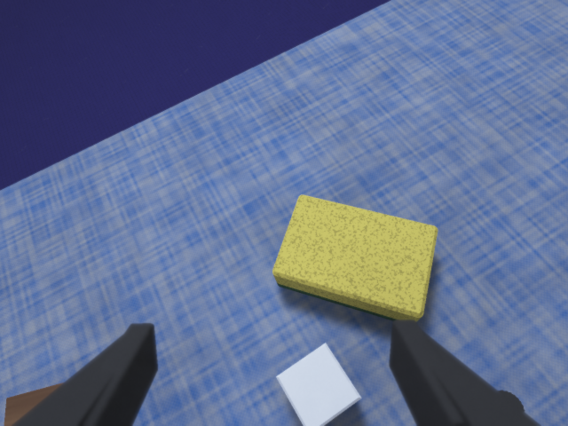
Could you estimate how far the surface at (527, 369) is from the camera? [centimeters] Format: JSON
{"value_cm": 21.2}

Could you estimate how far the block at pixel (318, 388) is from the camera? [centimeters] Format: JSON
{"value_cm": 19.1}

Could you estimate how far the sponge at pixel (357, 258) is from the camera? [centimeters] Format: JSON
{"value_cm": 22.4}

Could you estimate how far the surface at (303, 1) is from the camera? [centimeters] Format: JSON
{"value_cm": 175.2}

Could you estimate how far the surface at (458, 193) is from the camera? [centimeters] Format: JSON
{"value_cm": 26.5}

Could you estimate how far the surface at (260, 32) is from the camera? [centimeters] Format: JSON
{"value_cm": 168.7}

